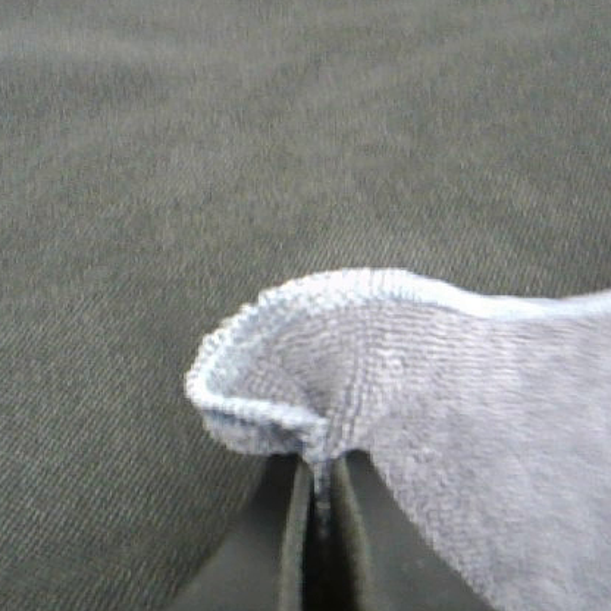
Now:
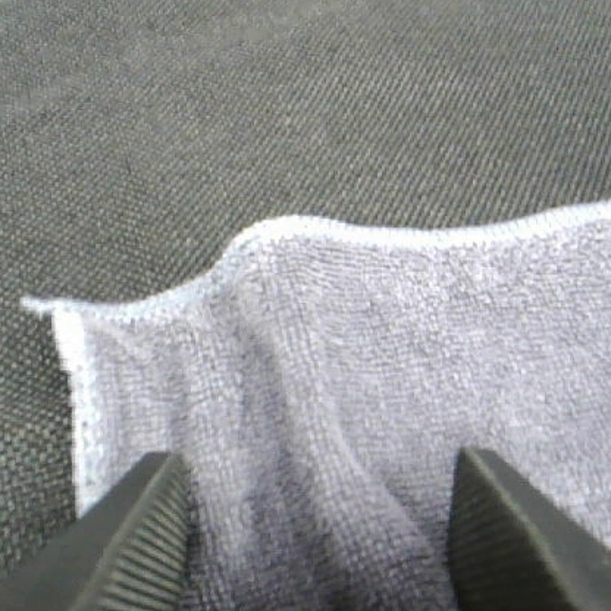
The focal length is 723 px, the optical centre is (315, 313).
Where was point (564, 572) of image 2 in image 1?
on the gripper
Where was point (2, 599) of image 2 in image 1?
on the gripper
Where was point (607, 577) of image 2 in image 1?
on the gripper
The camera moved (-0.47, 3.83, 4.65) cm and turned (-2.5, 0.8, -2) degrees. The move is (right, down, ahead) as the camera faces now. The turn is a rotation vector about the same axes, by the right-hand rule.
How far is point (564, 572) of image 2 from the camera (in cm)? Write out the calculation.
In image 1: it moves with the camera, so can't triangulate
Depth ≈ 8.1 cm
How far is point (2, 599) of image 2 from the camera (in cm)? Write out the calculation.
In image 1: it moves with the camera, so can't triangulate
Depth ≈ 7.5 cm
